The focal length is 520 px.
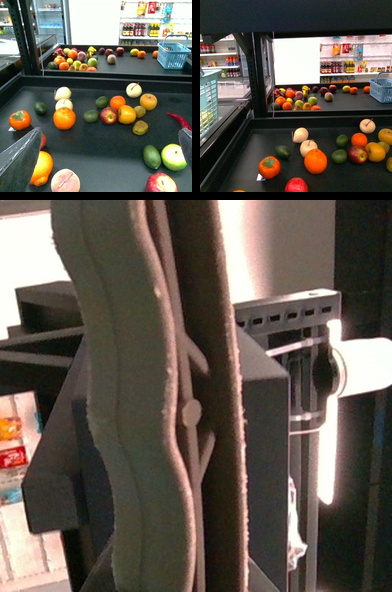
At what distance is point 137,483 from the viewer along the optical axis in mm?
63

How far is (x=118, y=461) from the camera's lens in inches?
2.50

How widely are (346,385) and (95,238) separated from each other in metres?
0.73

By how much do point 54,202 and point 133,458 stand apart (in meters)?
0.03

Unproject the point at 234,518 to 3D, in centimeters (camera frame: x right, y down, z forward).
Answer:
(0.5, 1.6, 6.8)

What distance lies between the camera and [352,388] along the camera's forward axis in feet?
2.53

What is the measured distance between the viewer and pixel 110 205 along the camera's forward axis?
60mm

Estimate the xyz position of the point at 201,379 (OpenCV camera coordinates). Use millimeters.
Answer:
(1, -2, 68)

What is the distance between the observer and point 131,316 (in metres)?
0.06

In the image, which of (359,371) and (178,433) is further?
(359,371)

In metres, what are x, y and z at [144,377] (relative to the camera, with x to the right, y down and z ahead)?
(-0.006, -0.002, 0.062)

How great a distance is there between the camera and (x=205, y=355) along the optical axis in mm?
68

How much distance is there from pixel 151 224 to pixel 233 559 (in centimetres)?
4.4

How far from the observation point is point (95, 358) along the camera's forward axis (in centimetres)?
6.3

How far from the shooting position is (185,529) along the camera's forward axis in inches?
2.49

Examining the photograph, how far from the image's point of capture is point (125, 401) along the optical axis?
0.06 meters

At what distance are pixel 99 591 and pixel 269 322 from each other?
0.65m

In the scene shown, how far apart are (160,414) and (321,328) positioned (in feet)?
2.32

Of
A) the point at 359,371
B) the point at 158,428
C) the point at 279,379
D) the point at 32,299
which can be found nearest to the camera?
the point at 158,428

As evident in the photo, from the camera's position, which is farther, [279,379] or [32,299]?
[32,299]

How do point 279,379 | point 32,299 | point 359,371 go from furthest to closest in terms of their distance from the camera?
1. point 32,299
2. point 359,371
3. point 279,379
